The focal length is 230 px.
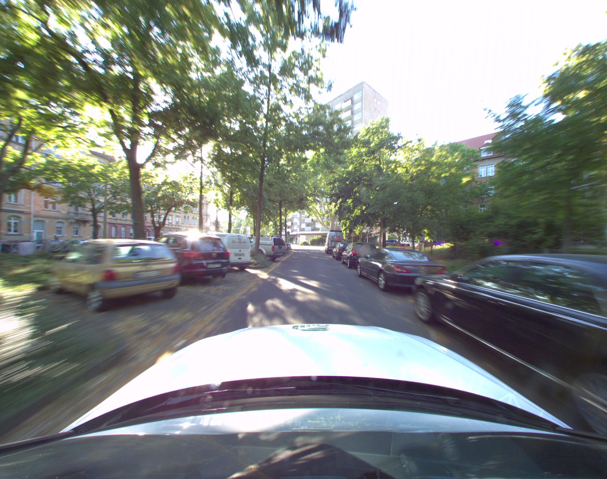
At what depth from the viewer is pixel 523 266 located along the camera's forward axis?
2.58m

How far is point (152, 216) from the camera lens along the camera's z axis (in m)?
53.2

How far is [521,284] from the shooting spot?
2.56 m

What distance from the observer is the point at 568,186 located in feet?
18.9

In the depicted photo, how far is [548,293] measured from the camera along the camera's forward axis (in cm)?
222

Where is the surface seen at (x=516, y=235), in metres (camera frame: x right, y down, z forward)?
(8.76, -0.12, 9.52)

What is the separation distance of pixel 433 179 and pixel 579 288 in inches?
453

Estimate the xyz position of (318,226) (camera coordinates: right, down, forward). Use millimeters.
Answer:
(3326, -3425, 69557)

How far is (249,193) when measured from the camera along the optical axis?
19903 mm

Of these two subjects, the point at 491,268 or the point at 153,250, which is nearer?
the point at 491,268

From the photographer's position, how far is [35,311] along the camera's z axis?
2.88 meters

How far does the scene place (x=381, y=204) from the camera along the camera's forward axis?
12850mm

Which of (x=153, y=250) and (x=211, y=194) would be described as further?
(x=211, y=194)

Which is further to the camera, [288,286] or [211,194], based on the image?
[211,194]

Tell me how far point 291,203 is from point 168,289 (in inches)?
918

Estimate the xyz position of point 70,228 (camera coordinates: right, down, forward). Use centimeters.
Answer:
(-3599, -145, 3451)

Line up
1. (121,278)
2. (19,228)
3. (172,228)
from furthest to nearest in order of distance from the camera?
(172,228)
(19,228)
(121,278)

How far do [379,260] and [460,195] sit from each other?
7631 mm

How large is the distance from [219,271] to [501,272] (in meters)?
7.29

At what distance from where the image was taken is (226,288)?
23.6 ft

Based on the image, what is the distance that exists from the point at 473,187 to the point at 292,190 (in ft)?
53.3

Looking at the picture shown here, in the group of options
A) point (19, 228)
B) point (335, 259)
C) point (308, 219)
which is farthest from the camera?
point (308, 219)

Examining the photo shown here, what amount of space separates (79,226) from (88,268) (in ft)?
145
